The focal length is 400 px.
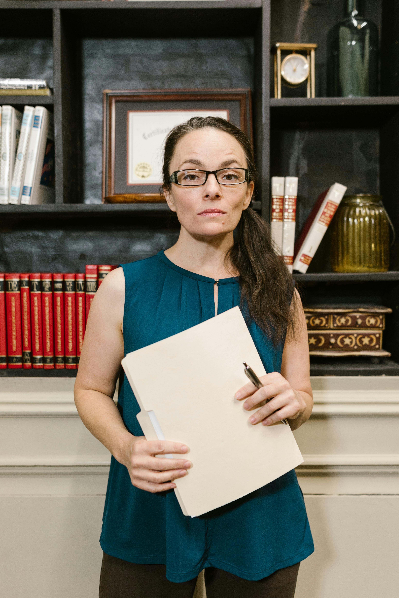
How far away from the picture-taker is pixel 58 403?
1312mm

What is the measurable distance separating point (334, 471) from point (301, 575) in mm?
372

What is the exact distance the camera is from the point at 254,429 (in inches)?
28.6

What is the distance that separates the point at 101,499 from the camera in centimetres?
136

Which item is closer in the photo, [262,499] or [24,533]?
[262,499]

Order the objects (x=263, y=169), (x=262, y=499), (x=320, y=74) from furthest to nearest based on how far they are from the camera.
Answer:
1. (x=320, y=74)
2. (x=263, y=169)
3. (x=262, y=499)

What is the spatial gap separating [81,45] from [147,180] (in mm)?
572

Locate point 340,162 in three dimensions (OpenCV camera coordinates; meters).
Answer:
(0.53, -0.51, 1.49)

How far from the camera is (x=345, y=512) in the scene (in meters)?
1.35

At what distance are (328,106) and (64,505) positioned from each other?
1.57 metres

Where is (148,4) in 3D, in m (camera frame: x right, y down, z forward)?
(-0.15, -0.90, 1.22)

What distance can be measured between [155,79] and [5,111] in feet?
1.75

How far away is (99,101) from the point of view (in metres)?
1.45

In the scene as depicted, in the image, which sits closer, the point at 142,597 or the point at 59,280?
the point at 142,597

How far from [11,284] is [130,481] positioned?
0.74m

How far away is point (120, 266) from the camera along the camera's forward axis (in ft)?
3.00

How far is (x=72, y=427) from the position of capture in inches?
52.9

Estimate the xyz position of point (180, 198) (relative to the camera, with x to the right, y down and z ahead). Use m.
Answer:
(-0.04, -0.21, 0.84)

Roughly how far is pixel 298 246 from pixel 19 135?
0.99 meters

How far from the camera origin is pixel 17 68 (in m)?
1.45

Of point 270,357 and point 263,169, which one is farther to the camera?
point 263,169

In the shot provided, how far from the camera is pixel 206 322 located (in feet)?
2.32

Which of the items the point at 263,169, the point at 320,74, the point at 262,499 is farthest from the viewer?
the point at 320,74
